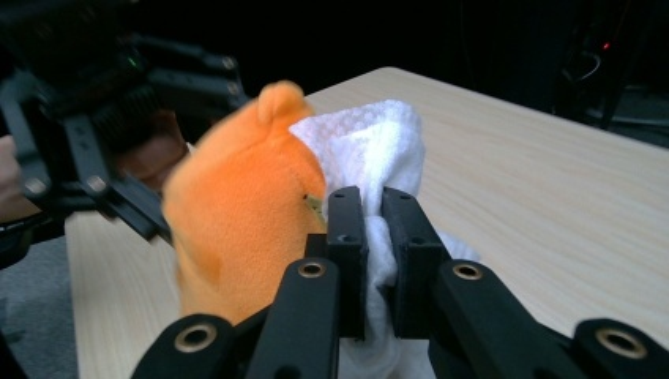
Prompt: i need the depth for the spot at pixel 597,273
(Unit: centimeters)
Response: Around 27.5 centimeters.

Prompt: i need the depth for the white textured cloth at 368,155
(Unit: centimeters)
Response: Around 12.6 centimeters.

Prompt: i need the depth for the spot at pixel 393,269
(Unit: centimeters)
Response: Around 8.2 centimeters.

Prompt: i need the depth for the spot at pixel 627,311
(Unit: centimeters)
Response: Around 24.8 centimeters.

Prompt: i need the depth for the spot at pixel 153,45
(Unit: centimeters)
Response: Around 18.1 centimeters.

